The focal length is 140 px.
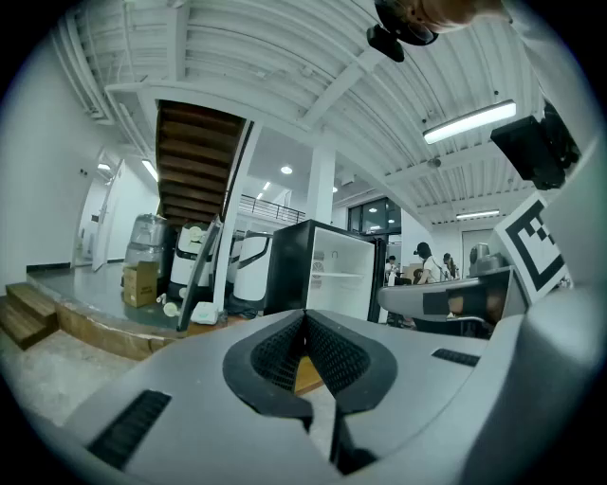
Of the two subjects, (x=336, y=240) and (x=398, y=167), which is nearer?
(x=336, y=240)

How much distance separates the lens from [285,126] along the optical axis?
1.990 meters

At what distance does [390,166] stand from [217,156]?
159.65 inches

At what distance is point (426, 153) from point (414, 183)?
134.8cm

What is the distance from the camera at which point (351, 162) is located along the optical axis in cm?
280.7

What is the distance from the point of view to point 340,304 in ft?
2.937

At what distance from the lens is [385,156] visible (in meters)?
2.899

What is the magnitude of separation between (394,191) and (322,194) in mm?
3008

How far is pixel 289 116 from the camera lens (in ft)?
6.180

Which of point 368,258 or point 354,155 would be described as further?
point 354,155

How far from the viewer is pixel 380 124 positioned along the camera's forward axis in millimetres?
2062

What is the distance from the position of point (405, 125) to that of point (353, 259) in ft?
9.833

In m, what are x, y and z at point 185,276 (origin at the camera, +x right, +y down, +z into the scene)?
(-1.912, 0.535, 1.868)

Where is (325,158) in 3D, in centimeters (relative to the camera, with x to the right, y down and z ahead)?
(35.4, -145.7, 225.4)

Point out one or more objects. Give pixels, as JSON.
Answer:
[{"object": "fridge", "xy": [322, 271]}]

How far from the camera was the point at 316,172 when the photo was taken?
2.240 metres

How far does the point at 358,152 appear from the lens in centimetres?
284.9
